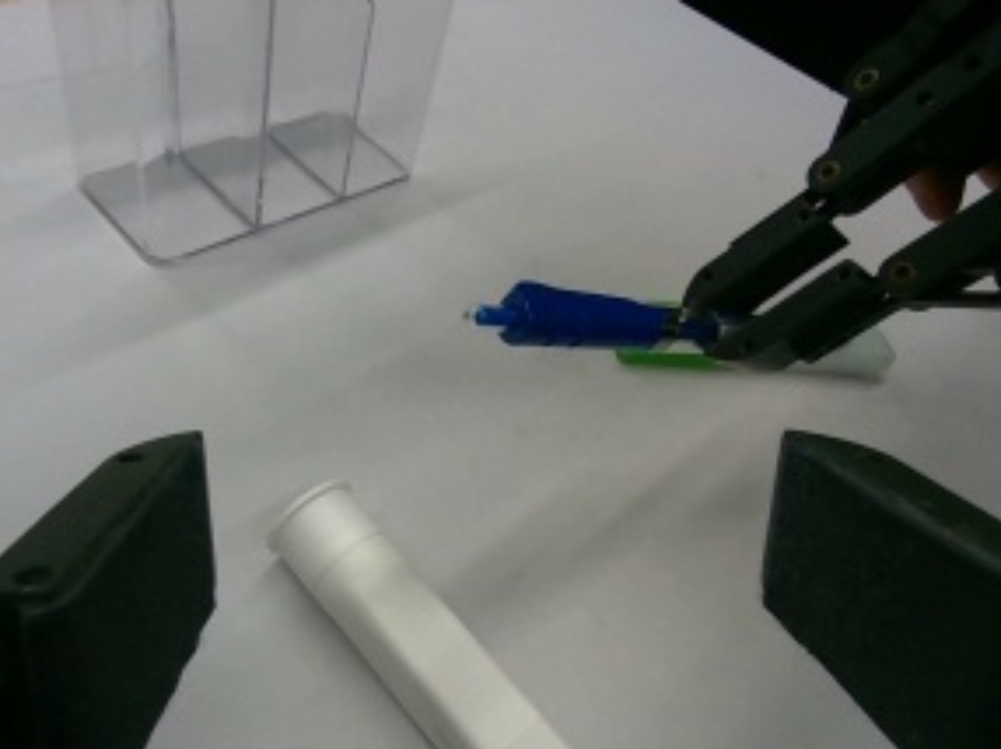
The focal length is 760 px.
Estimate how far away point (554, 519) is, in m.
0.23
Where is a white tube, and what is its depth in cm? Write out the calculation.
Pixel: (488, 733)
Endpoints: (382, 679), (454, 618)
Size in the image = √((454 − 382)² + (679 − 618)²) = 94 px
Actual size ≈ 2.2 cm
Depth = focal length × actual size ÷ size in the image = 760 × 2.2 ÷ 94 = 17.8 cm
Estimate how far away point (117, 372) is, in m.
0.23
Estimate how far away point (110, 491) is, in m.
0.08
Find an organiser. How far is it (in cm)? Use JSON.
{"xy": [246, 103], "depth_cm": 24.1}
